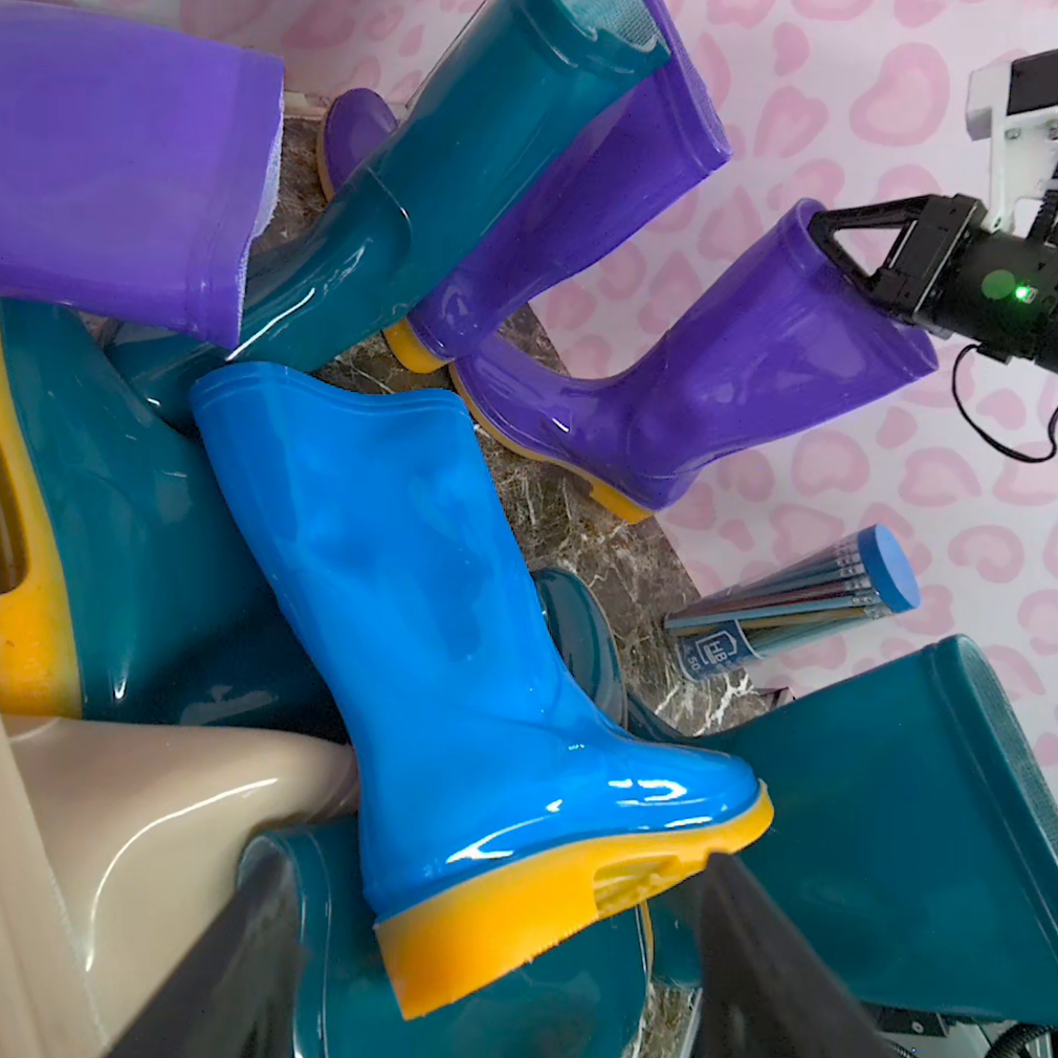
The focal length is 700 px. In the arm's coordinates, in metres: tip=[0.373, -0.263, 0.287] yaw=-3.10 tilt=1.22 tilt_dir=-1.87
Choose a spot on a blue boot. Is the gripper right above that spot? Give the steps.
Blue boot: at (417, 626)
Where the gripper would land: (95, 961)
Error right in the image ≈ 0.089 m
Error up in the image ≈ 0.115 m
Image right, in the arm's axes = (cos(yaw), sin(yaw)) = (cos(-3.10), sin(-3.10)) = (-0.999, -0.042)
Image up, in the arm's axes = (-sin(yaw), cos(yaw)) = (0.042, -0.999)
Move = error right * image right + error up * image up = 0.089 * (-0.999, -0.042) + 0.115 * (0.042, -0.999) = (-0.084, -0.119) m
Goal = tip + move = (0.373, -0.263) + (-0.084, -0.119) = (0.289, -0.382) m
Distance to move = sqrt((-0.084)^2 + (-0.119)^2) = 0.146 m
Lined up (within 0.02 m)? 0.146 >= 0.02, so no
